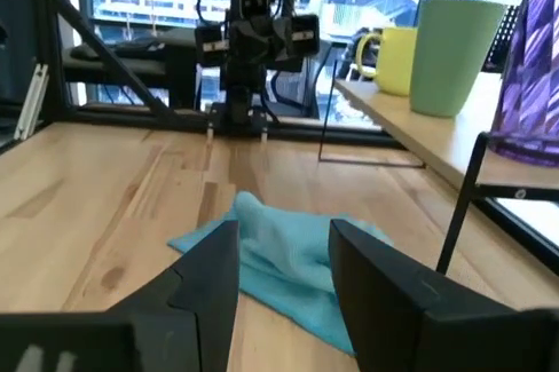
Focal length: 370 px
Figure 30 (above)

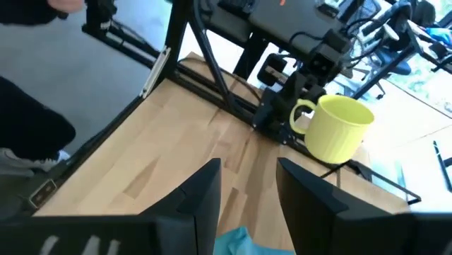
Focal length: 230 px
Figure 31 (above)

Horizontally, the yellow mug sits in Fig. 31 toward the right.
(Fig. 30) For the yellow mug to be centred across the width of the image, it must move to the left.
